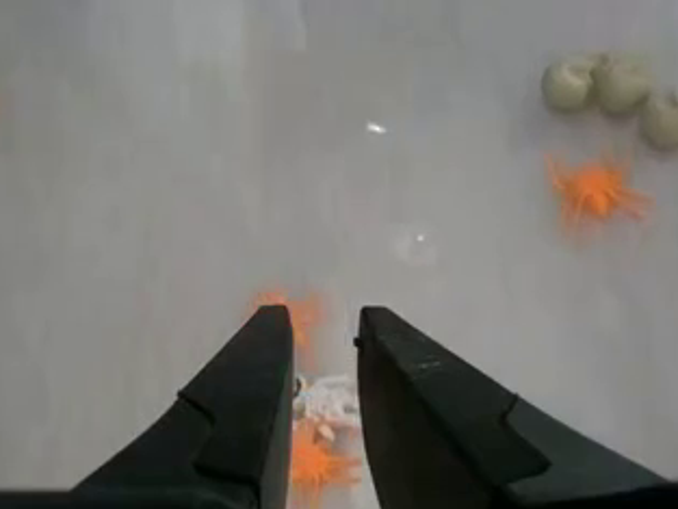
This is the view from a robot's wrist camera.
Query: If I'm looking through this camera, how far away is point (63,254)? Reply in plain English.
Result: The distance from the camera to point (63,254) is 28.2 centimeters.
Query: Is point (224,191) at less than 12 centimeters from the camera? Reply YES or NO.
Result: NO
Query: closer one? point (167,83) / point (609,390)
Reply in plain English.
Result: Of point (167,83) and point (609,390), the camera is closer to point (609,390).
Query: I want to know how far point (278,109) is from the camera. Reply in plain English.
Result: Point (278,109) has a depth from the camera of 28.2 centimeters.
Query: What's the depth of point (83,299) in this frame? Reply in plain English.
Result: Looking through the camera, point (83,299) is about 27.1 centimeters away.
Query: Checking: how far is point (87,215) from my camera right now? Reply in plain English.
Result: From the lens, point (87,215) is about 28.7 centimeters away.
Query: Measure point (167,83) to point (63,254), straight line. Reply in plain English.
Result: As the crow flies, point (167,83) to point (63,254) is 8.8 centimeters.
